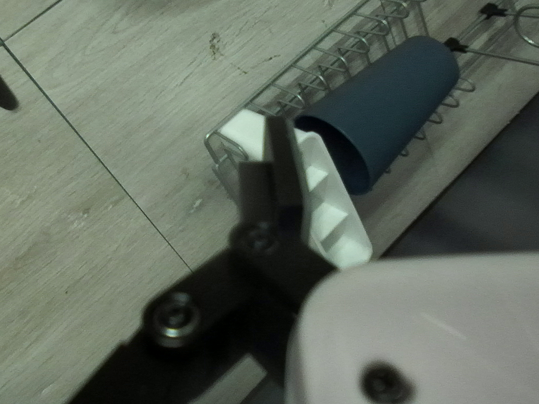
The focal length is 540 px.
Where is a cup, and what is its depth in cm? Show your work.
Position in the image: (391, 109)
Edge pixels: (359, 72), (413, 136)
Apparent span = √((413 - 359)² + (136 - 72)²) = 84 px
Real span ≈ 7.3 cm
Distance from the camera = focal length × real span / apparent span = 540 × 7.3 / 84 = 46.9 cm
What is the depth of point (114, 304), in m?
0.476
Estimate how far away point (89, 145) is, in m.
0.418
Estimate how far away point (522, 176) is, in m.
0.683
